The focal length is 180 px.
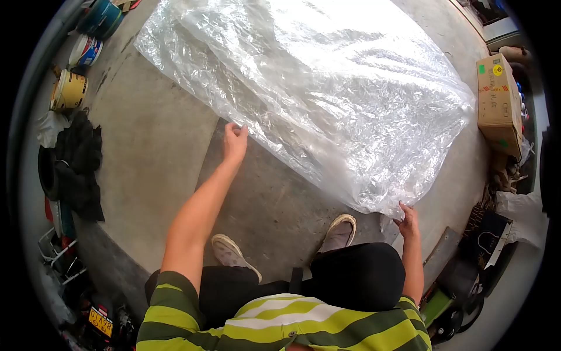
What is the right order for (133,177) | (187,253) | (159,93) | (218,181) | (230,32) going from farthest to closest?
(133,177) → (159,93) → (230,32) → (218,181) → (187,253)

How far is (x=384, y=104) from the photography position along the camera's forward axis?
21.16 inches

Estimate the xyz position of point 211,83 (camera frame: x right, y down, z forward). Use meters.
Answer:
(-0.257, -0.325, 0.560)

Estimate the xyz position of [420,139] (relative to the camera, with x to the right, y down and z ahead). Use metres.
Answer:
(0.565, -0.131, 0.556)

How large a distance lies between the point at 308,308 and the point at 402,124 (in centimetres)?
67.4

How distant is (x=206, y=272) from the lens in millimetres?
448

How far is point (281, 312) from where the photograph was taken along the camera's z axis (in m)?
0.259

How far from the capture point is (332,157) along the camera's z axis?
22.69 inches

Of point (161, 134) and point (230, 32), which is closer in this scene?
point (230, 32)

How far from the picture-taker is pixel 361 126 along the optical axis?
558mm

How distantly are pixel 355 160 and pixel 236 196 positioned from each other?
0.436m

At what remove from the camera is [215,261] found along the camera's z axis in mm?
674

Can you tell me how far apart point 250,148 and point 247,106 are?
14.8 centimetres

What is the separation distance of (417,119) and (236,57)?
0.724 metres

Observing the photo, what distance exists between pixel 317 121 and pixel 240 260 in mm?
580

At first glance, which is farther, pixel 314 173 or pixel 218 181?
pixel 314 173

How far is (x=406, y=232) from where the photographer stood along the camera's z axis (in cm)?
43.5

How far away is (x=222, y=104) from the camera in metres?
0.561

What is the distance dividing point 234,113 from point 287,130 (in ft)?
0.611

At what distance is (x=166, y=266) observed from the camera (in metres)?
0.236

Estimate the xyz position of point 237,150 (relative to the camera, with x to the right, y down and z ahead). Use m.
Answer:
(-0.117, -0.057, 0.464)

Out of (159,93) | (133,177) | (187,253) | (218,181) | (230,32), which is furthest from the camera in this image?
(133,177)

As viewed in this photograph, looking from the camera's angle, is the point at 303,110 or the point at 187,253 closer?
the point at 187,253
